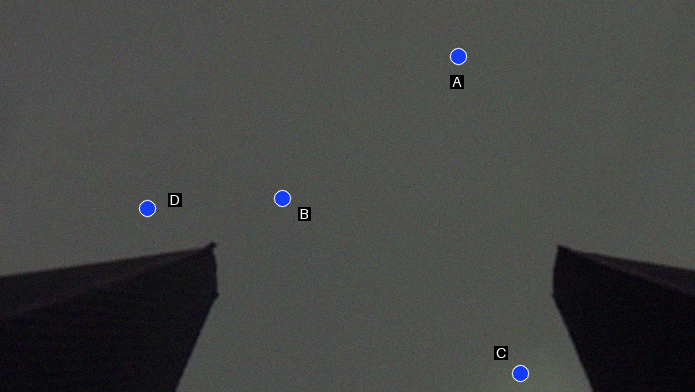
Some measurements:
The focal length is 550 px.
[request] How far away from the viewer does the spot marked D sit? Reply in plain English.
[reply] The depth of the spot marked D is 36.3 cm.
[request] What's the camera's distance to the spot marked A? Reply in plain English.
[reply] The camera depth at the spot marked A is 43.2 cm.
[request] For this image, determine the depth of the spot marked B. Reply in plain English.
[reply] The z-distance from the camera to the spot marked B is 36.4 cm.
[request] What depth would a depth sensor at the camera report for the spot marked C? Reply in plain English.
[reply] The distance from the camera to the spot marked C comes out to 28.8 cm.
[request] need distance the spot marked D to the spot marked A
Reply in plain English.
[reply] The distance of the spot marked D from the spot marked A is about 27.0 cm.
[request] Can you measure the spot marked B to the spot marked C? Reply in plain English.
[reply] As the crow flies, the spot marked B to the spot marked C is 18.7 cm.
